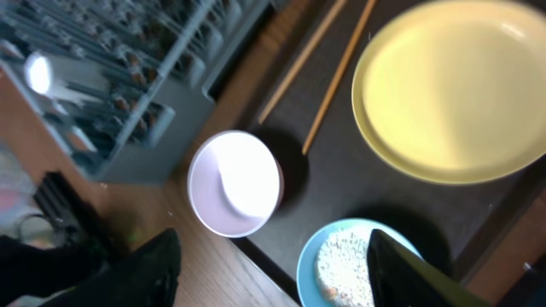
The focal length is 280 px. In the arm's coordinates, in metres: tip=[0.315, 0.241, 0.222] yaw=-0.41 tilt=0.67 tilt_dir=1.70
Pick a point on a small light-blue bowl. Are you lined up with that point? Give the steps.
Small light-blue bowl: at (363, 225)
Spot straight below the gripper: (351, 209)
Offset right in the image ≈ 0.014 m
Offset up in the image ≈ -0.015 m
Image right, in the arm's axes = (cos(yaw), sin(yaw)) = (cos(-0.41), sin(-0.41)) = (0.917, -0.399)
Image up, in the arm's axes = (-sin(yaw), cos(yaw)) = (0.399, 0.917)
Move = offset right × image right + offset up × image up = 0.014 × (0.917, -0.399) + (-0.015) × (0.399, 0.917) = (0.007, -0.019) m
New position = tip + move = (0.315, 0.241) + (0.007, -0.019) = (0.322, 0.222) m
Length of the move = √(0.007² + (-0.019)²) = 0.02025 m
Lined up (within 0.02 m)? 0.02025 ≥ 0.02, so no
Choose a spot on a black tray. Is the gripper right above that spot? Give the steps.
Black tray: at (454, 220)
Spot straight below the gripper: (351, 209)
Offset right in the image ≈ 0.097 m
Offset up in the image ≈ -0.008 m
Image right, in the arm's axes = (cos(yaw), sin(yaw)) = (cos(-0.41), sin(-0.41)) = (0.917, -0.399)
Image up, in the arm's axes = (-sin(yaw), cos(yaw)) = (0.399, 0.917)
Move = offset right × image right + offset up × image up = 0.097 × (0.917, -0.399) + (-0.008) × (0.399, 0.917) = (0.086, -0.046) m
New position = tip + move = (0.315, 0.241) + (0.086, -0.046) = (0.401, 0.195) m
Length of the move = √(0.086² + (-0.046)²) = 0.098 m
Lined up (within 0.02 m)? 0.098 ≥ 0.02, so no
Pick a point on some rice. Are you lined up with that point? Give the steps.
Rice: at (342, 275)
Spot straight below the gripper: (351, 209)
Offset right in the image ≈ -0.009 m
Offset up in the image ≈ -0.067 m
Image right, in the arm's axes = (cos(yaw), sin(yaw)) = (cos(-0.41), sin(-0.41)) = (0.917, -0.399)
Image up, in the arm's axes = (-sin(yaw), cos(yaw)) = (0.399, 0.917)
Move = offset right × image right + offset up × image up = -0.009 × (0.917, -0.399) + (-0.067) × (0.399, 0.917) = (-0.035, -0.058) m
New position = tip + move = (0.315, 0.241) + (-0.035, -0.058) = (0.280, 0.183) m
Length of the move = √((-0.035)² + (-0.058)²) = 0.068 m
Lined up (within 0.02 m)? 0.068 ≥ 0.02, so no
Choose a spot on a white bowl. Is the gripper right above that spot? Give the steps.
White bowl: at (235, 182)
Spot straight below the gripper: (351, 209)
Offset right in the image ≈ -0.145 m
Offset up in the image ≈ 0.030 m
Image right, in the arm's axes = (cos(yaw), sin(yaw)) = (cos(-0.41), sin(-0.41)) = (0.917, -0.399)
Image up, in the arm's axes = (-sin(yaw), cos(yaw)) = (0.399, 0.917)
Move = offset right × image right + offset up × image up = -0.145 × (0.917, -0.399) + 0.030 × (0.399, 0.917) = (-0.121, 0.085) m
New position = tip + move = (0.315, 0.241) + (-0.121, 0.085) = (0.194, 0.326) m
Length of the move = √((-0.121)² + 0.085²) = 0.148 m
Lined up (within 0.02 m)? 0.148 ≥ 0.02, so no
